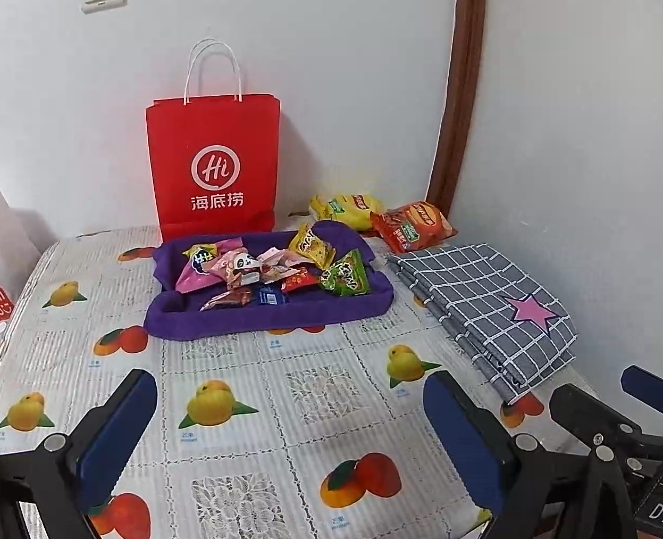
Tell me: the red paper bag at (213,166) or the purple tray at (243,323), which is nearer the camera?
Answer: The purple tray sits closer.
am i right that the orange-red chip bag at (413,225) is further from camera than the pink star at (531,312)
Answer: Yes.
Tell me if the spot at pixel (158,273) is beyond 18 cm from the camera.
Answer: Yes.
